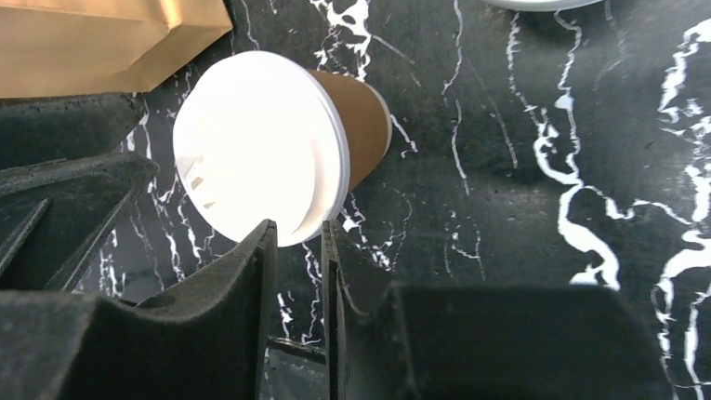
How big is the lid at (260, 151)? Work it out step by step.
True size ≈ 8.6 cm
Opposite edges: (224, 59), (297, 243)
Size in pixels = sqrt((297 - 224)^2 + (243 - 59)^2) = 198 px
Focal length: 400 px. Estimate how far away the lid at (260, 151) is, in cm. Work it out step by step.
Distance = focal length * true size / size in pixels = 400 * 8.6 / 198 = 17.4 cm
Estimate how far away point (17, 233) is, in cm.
13.5
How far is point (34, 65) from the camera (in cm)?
22.4
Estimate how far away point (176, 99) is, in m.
0.342
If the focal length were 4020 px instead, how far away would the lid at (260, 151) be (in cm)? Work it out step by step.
Distance = focal length * true size / size in pixels = 4020 * 8.6 / 198 = 174.6 cm
